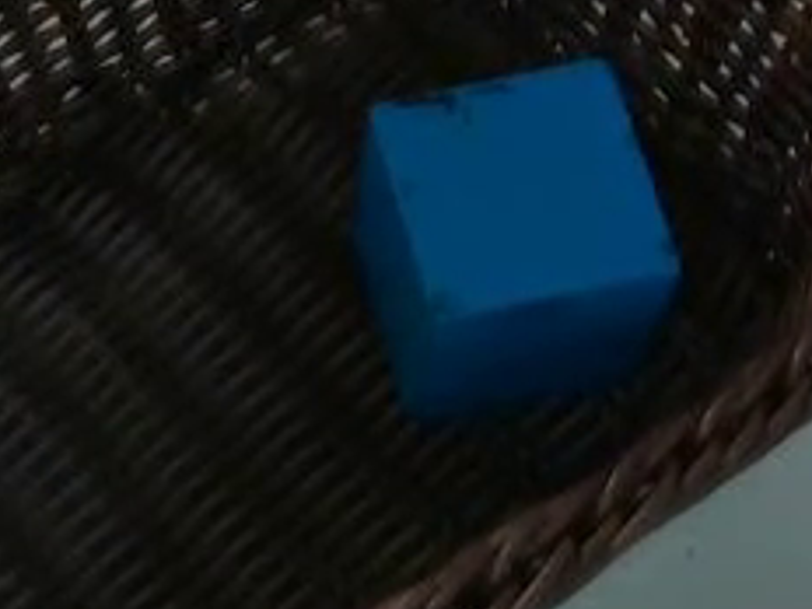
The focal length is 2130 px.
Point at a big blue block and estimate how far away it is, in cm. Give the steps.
Pixel: (523, 264)
Edges: (478, 87), (551, 397)
Apparent span = √((551 - 478)² + (397 - 87)²) = 318 px
Real span ≈ 6.6 cm
Depth = focal length · real span / apparent span = 2130 · 6.6 / 318 = 44.2 cm
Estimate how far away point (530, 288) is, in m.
0.404
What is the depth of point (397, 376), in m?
0.446
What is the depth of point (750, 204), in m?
0.472
